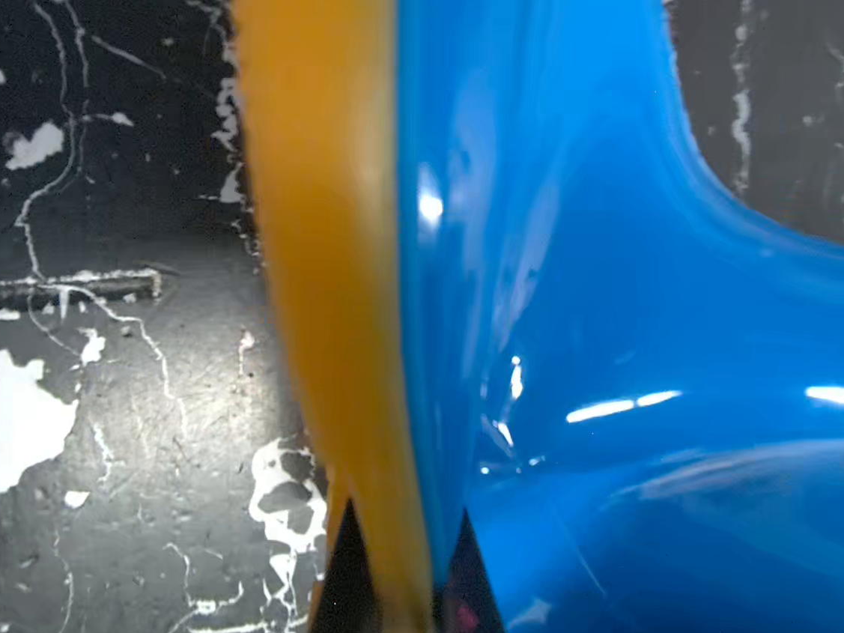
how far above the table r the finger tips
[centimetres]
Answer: ~7.6 cm
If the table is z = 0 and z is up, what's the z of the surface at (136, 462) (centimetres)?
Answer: ~0.0 cm
